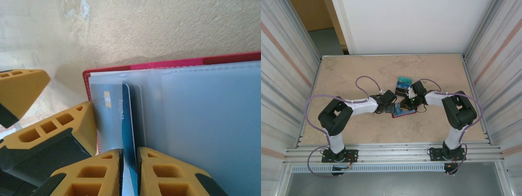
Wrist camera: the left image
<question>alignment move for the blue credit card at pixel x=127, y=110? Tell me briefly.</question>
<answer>0.2 cm left and 2.2 cm up, roughly.</answer>
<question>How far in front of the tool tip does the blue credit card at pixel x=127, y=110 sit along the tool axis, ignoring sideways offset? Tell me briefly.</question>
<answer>1.3 cm forward.</answer>
